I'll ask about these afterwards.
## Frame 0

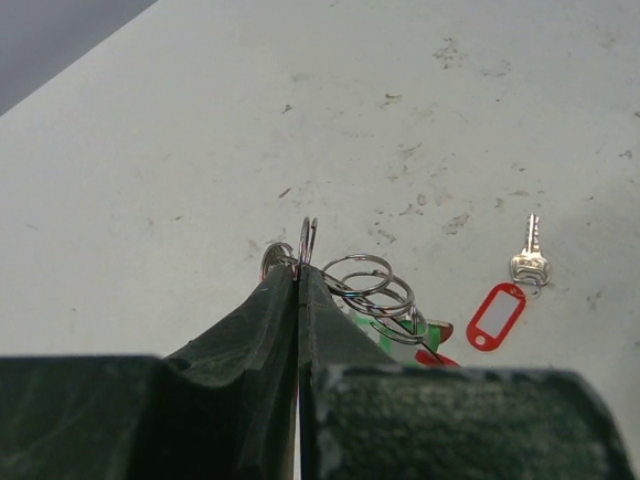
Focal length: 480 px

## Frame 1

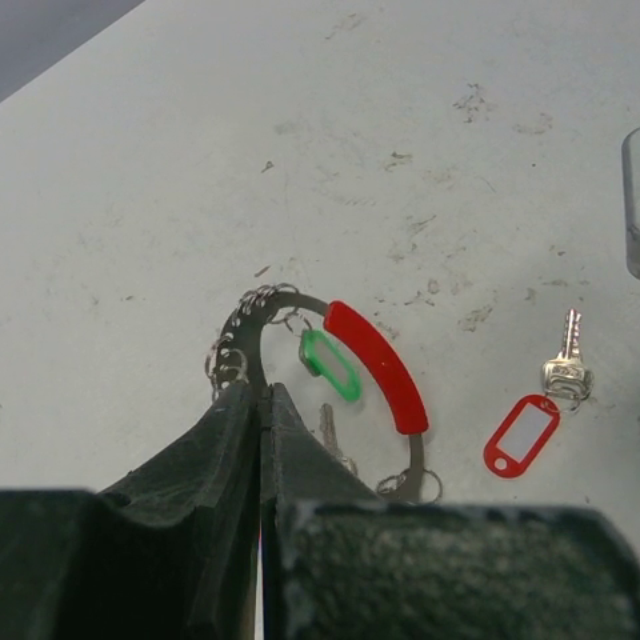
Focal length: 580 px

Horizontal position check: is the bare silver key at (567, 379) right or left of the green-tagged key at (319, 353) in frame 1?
right
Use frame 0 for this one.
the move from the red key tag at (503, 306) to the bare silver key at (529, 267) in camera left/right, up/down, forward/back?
2.0 cm to the right, then 2.4 cm up, then 0.8 cm forward
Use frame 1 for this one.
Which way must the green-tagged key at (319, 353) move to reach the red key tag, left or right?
right
